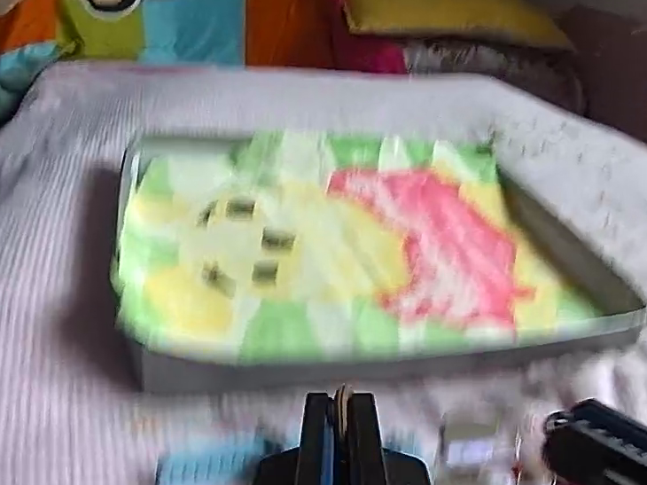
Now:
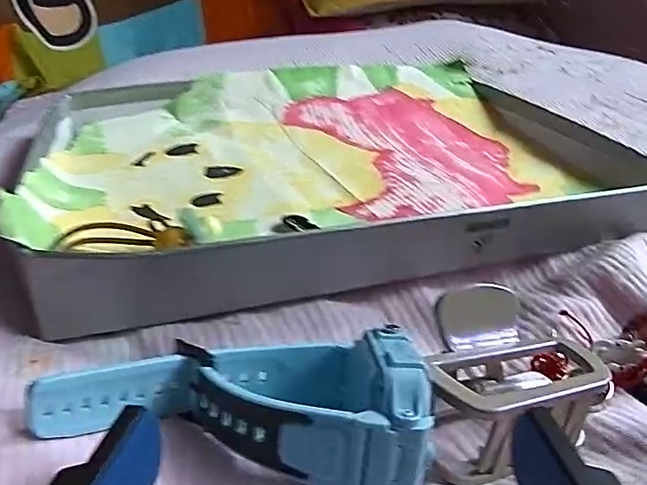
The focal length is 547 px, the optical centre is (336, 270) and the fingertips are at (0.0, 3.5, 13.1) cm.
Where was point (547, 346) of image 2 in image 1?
[514, 452]
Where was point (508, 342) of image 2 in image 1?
[487, 444]
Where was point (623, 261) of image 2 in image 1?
[589, 382]
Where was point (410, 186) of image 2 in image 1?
[431, 280]
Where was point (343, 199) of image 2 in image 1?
[376, 288]
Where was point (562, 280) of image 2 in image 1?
[537, 388]
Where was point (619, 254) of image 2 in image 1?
[587, 375]
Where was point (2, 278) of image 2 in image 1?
[104, 337]
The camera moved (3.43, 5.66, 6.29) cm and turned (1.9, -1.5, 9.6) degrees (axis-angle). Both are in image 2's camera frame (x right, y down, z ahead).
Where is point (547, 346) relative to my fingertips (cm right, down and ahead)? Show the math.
In image 1: (514, 452)
Lens distortion: too large to triangulate
Depth by eye ≈ 17.3 cm
Right of the camera ≈ 7.1 cm
Down from the camera ≈ 2.5 cm
From the fingertips = (right, down, depth) - fingertips = (7.1, 2.5, 17.3) - (0.0, 3.5, 13.1) = (7.1, -1.0, 4.2) cm
Would closing now pinch that exact spot? no
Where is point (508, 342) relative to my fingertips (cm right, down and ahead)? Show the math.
In image 1: (487, 444)
Lens distortion: too large to triangulate
Depth by eye ≈ 17.3 cm
Right of the camera ≈ 5.7 cm
Down from the camera ≈ 2.4 cm
From the fingertips = (right, down, depth) - fingertips = (5.7, 2.4, 17.3) - (0.0, 3.5, 13.1) = (5.7, -1.1, 4.2) cm
Would closing now pinch that exact spot? no
